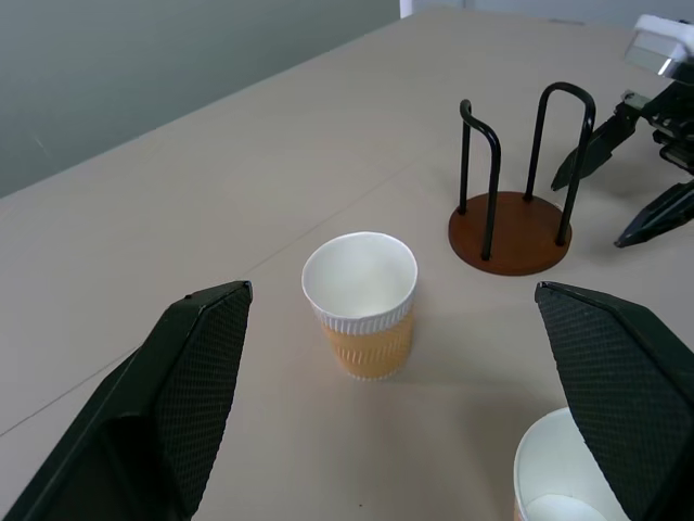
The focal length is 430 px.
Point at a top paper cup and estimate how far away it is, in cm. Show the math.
Location: (360, 277)
Edges: (303, 283), (414, 283)
Apparent size = 414 - 303 = 111 px
Physical size ≈ 7.0 cm
Depth = focal length · physical size / apparent size = 430 · 7.0 / 111 = 27.1 cm
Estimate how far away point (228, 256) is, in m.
0.427
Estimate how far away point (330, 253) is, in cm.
28.9
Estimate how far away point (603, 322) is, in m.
0.077
